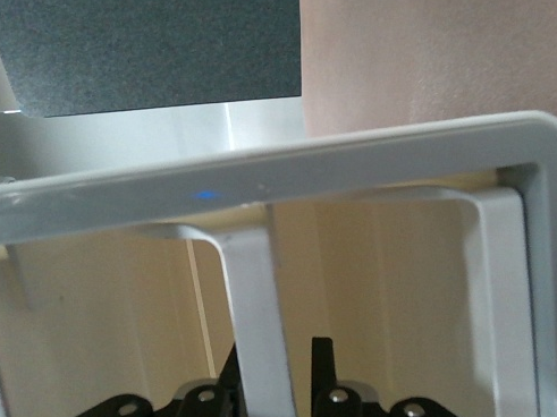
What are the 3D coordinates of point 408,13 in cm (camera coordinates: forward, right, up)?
(21.7, 6.6, 9.8)

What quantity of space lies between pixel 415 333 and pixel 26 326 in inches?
5.09

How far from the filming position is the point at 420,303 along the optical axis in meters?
0.159

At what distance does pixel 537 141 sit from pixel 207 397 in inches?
4.25

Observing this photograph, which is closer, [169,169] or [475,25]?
[169,169]

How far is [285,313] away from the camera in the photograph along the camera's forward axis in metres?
0.192

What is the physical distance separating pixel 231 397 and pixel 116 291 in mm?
70

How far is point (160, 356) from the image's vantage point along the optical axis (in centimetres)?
20.3

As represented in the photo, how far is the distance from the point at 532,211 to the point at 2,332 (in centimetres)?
13.5

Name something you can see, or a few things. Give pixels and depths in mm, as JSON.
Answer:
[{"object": "white drawer lip", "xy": [254, 299], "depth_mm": 106}]

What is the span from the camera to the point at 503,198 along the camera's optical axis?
0.110 meters

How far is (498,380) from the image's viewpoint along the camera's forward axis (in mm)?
117

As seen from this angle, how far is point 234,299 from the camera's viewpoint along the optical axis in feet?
0.347

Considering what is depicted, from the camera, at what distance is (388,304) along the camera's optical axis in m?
0.177

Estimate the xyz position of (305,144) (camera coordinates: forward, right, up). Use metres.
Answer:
(0.097, 0.006, 0.014)

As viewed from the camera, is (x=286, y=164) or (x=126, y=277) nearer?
(x=286, y=164)

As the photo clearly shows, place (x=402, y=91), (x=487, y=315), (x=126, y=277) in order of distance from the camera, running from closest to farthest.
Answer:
(x=487, y=315), (x=126, y=277), (x=402, y=91)

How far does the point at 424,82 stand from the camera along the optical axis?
208 mm
